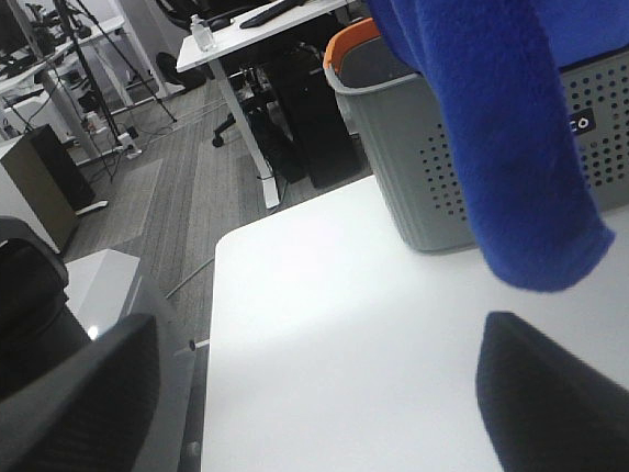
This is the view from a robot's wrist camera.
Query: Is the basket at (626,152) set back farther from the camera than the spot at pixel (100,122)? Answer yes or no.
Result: No.
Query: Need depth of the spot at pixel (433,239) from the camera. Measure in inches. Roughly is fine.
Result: 21 inches, roughly.
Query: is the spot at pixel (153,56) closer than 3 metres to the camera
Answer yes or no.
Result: No.
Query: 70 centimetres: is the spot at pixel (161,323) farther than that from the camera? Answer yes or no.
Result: Yes.
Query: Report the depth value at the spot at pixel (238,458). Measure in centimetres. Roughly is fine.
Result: Approximately 45 centimetres.
